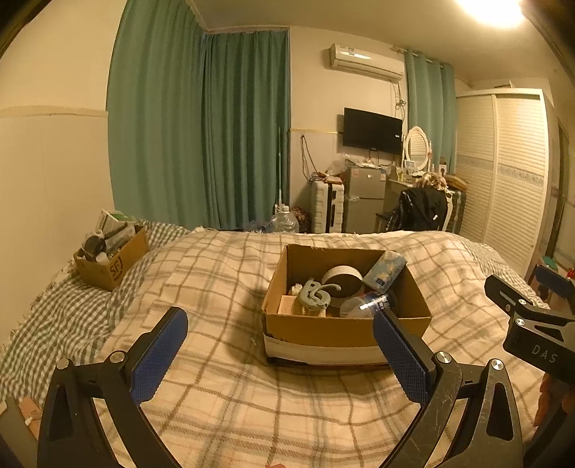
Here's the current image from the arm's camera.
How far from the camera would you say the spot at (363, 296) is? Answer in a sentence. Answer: The spot at (363, 296) is at a depth of 1 ft.
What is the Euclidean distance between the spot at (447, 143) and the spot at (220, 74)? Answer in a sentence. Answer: In the real scene, the spot at (447, 143) and the spot at (220, 74) are separated by 9 ft, point to point.
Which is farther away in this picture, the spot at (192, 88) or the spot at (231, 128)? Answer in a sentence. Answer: Of the two, the spot at (192, 88) and the spot at (231, 128), the farther is the spot at (231, 128).
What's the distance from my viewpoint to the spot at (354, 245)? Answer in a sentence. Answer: Along the camera's viewing axis, the spot at (354, 245) is 2 ft out.
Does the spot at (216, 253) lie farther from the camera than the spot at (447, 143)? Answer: No
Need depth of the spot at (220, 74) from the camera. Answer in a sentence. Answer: The camera sees the spot at (220, 74) at a depth of 6 ft.
